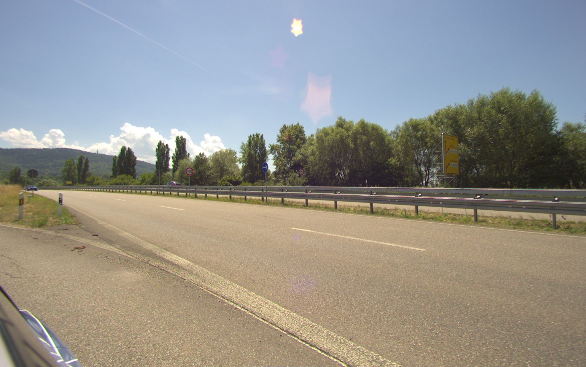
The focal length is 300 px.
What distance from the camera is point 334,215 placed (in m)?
11.7

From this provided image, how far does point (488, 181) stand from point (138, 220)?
29068mm

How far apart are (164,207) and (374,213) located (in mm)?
11939

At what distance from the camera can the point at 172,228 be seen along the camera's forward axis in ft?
30.6

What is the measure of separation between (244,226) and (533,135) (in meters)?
27.5

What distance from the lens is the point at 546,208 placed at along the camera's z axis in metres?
8.35

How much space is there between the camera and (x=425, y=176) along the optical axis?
41.1 metres

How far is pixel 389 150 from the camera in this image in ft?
133

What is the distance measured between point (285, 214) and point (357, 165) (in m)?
29.8

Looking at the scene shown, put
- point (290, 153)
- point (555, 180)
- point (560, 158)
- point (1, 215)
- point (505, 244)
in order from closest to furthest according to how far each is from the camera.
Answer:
point (505, 244) < point (1, 215) < point (555, 180) < point (560, 158) < point (290, 153)

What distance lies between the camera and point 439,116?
32009mm

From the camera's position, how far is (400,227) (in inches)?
335

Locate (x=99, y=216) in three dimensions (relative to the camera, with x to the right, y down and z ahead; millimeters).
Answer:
(-8283, 1442, 13376)

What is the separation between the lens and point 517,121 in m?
25.5

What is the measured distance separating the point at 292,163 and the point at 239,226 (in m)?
37.8

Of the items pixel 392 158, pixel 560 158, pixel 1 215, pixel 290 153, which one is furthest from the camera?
pixel 290 153

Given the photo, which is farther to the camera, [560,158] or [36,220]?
[560,158]

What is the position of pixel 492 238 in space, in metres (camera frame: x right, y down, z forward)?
(4.58, 1.21, 6.83)

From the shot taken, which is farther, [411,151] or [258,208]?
[411,151]

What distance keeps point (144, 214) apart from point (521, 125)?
28885 mm

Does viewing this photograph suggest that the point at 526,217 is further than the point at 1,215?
No

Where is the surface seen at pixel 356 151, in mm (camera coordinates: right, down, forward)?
(8752, -3870, 39010)

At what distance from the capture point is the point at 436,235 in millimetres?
7391
